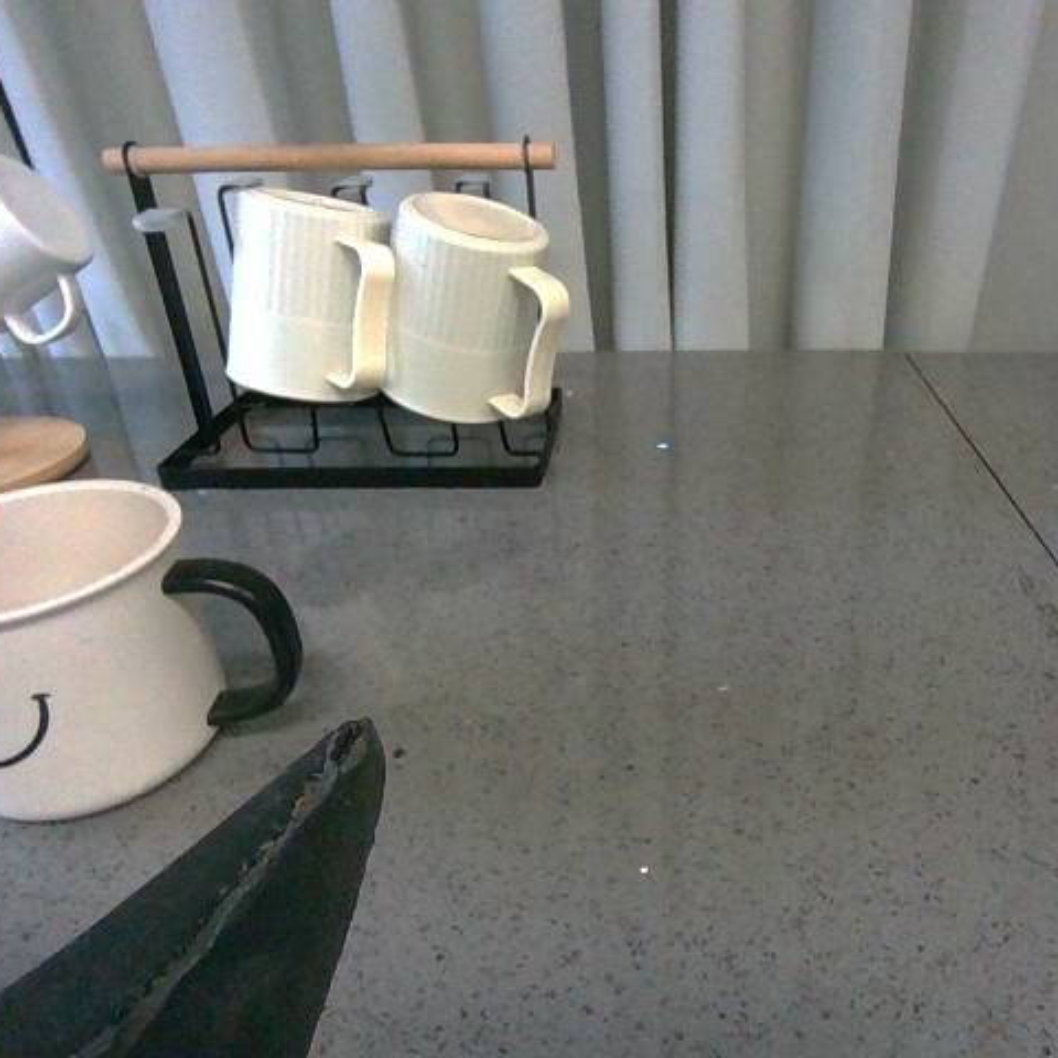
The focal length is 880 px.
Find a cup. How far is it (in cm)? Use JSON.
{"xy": [82, 688], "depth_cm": 26.9}
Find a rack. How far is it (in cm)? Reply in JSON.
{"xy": [265, 441], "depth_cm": 56.2}
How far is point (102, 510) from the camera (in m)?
0.318
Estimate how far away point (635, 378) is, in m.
0.662
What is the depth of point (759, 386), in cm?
64.5
